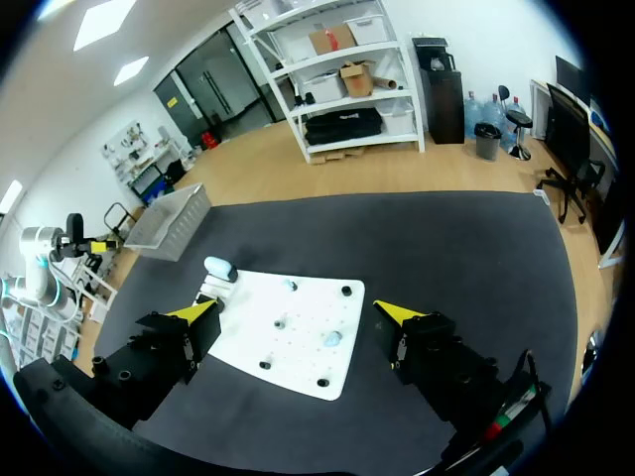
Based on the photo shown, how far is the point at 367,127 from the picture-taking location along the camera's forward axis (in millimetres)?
1682

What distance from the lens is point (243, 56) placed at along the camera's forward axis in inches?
96.56

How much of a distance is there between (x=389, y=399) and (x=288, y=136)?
312.5cm

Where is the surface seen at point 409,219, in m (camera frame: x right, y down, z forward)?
(0.169, -0.020, 0.308)

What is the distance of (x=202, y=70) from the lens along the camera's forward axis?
2.673 meters

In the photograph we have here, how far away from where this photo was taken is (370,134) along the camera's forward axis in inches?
68.14

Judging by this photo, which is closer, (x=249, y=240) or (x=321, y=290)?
(x=321, y=290)

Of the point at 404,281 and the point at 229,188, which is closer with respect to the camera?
the point at 404,281

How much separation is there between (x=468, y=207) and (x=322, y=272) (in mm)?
270

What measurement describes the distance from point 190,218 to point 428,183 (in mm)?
1494

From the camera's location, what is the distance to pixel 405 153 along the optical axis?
1653mm

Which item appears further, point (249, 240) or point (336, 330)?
point (249, 240)

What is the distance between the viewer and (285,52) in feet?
4.681

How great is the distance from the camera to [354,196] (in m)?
0.391

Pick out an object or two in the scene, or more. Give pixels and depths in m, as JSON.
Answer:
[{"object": "case", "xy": [218, 267], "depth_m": 0.331}]

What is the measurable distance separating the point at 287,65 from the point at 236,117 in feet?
7.643

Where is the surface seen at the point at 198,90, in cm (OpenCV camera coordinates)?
(-202.5, -272.1, 299.5)

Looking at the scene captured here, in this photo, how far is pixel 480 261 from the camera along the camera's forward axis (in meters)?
0.213
